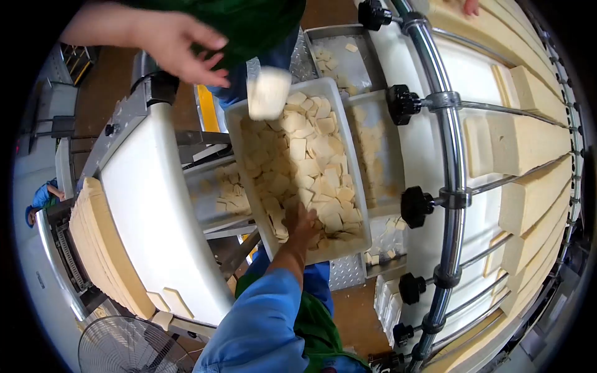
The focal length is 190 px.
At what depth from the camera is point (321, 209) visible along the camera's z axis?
0.70 meters

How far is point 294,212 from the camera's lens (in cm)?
65.8

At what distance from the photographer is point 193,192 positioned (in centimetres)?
105.9

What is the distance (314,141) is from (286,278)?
48.6 cm

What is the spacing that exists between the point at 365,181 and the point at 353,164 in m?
0.48

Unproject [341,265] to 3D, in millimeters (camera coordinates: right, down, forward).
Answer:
(238, 470, 1182)

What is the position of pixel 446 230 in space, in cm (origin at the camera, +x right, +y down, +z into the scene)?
(14.6, 3.7, 15.4)

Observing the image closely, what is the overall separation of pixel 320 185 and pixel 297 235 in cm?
24.4

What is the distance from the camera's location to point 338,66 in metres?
0.95

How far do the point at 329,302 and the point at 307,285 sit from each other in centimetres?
14.0

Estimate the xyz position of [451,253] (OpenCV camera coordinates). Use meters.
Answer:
(0.157, 0.063, 0.153)

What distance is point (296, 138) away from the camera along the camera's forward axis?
639 mm

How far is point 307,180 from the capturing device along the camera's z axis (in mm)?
692

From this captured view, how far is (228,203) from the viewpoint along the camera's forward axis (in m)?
1.16

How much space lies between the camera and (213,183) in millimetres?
1125

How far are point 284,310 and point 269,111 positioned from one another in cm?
29.9

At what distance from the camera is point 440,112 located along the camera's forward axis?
0.13 m
